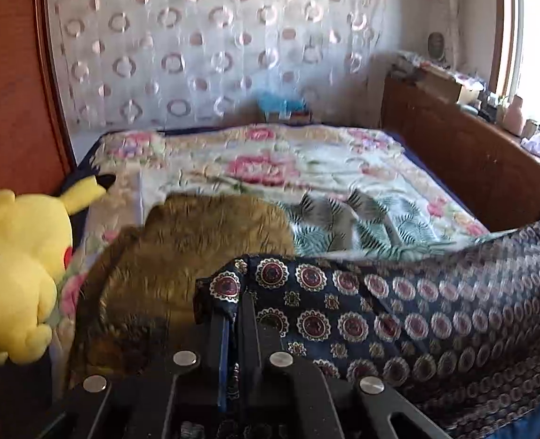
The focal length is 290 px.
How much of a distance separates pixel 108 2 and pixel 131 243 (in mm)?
1848

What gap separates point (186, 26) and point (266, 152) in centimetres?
107.0

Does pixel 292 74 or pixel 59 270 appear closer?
pixel 59 270

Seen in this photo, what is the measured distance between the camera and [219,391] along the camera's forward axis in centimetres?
6.6

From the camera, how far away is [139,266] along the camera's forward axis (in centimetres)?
19.1

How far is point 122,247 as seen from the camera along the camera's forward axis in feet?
0.686

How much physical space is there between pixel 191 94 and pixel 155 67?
11.85 inches

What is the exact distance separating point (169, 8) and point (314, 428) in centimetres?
192.7

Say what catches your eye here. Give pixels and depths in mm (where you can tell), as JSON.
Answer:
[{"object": "brown furry cushion", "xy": [194, 254], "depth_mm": 202}, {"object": "yellow plush toy", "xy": [6, 273], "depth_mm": 298}, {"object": "cluttered wooden ledge", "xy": [490, 151]}, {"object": "dark navy patterned garment", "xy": [406, 311]}, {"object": "leaf-print cloth", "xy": [373, 221], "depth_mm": 752}, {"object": "floral bedspread", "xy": [288, 165], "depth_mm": 1048}]

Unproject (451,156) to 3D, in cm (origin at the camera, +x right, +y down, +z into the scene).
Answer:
(109.9, -37.9, 146.9)

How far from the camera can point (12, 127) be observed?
533mm

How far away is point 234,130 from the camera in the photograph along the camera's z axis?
1.260 m

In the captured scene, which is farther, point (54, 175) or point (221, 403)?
point (54, 175)

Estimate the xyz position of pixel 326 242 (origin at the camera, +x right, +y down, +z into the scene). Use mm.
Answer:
(136, 54, 690)

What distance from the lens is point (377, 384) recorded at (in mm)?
65

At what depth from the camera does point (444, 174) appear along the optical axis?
1.546 m

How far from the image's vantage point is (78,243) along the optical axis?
553 mm

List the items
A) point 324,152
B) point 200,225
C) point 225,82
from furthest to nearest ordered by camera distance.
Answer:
1. point 225,82
2. point 324,152
3. point 200,225
